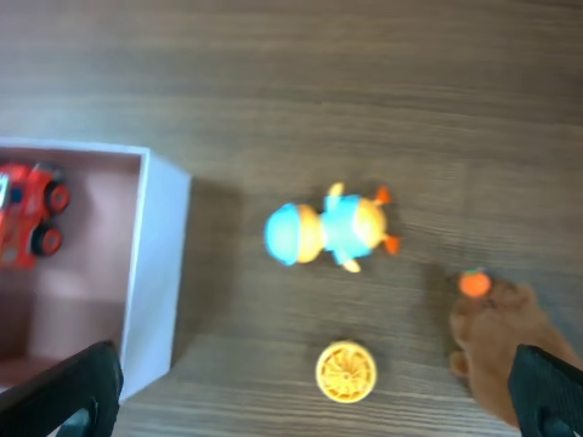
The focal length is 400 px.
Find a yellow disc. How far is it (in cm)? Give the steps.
Pixel: (345, 369)
Edges: (324, 350), (367, 393)
Apparent size = √((367 - 324)² + (393 - 350)²) = 61 px
Actual size ≈ 5.2 cm
Depth = focal length × actual size / apparent size = 400 × 5.2 / 61 = 34.1 cm
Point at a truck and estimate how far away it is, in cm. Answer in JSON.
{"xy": [5, 216], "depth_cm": 33.2}
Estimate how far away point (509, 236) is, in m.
0.370
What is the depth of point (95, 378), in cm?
8.4
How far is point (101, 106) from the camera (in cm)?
40.7
